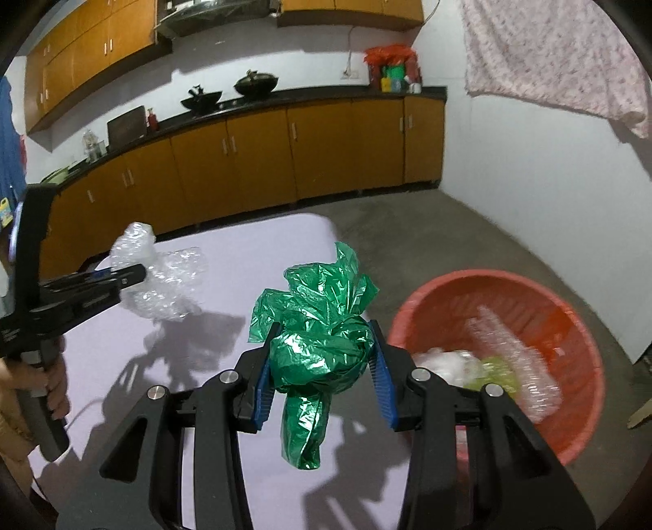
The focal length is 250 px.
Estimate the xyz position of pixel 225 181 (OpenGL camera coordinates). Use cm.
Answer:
(-63.8, 53.7, -145.1)

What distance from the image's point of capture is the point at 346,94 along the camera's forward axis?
4.266 ft

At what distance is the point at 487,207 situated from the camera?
1.38 metres

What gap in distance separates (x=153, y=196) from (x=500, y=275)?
1.82 m

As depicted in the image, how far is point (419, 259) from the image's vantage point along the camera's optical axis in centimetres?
114.1

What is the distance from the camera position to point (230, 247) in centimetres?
40.2

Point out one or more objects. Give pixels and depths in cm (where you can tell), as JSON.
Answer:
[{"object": "basin", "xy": [571, 309]}, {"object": "green bag", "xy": [321, 342], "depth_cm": 9.5}]

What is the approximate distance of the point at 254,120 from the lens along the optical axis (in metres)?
1.28

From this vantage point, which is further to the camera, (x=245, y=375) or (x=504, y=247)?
(x=504, y=247)

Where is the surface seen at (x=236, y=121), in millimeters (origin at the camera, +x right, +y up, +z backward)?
(-534, 859, -1256)

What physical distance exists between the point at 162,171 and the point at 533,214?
7.308 feet

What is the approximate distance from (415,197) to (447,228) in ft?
1.61

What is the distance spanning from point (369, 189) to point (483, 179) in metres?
0.85

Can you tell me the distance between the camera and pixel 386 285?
1.02m

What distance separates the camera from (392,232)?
135.7 cm

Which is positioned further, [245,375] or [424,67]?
[424,67]

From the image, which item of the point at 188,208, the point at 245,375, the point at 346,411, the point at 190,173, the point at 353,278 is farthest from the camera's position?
the point at 188,208

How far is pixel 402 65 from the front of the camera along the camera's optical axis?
1457mm
